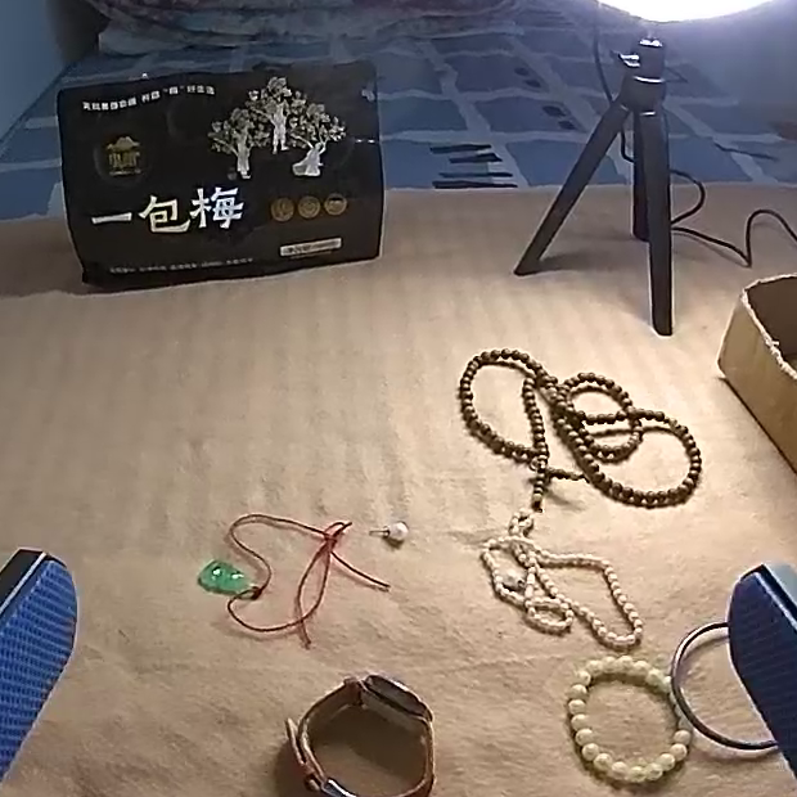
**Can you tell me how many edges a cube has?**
A cube has twelve edges.

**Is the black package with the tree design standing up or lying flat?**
Standing upright

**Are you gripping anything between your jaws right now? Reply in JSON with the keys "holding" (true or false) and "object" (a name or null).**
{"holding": false, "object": null}

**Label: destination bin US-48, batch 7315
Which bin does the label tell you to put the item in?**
Bin US-48

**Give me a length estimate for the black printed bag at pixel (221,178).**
237 mm

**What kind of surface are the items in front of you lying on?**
They are lying on a tan, cloth-like surface.

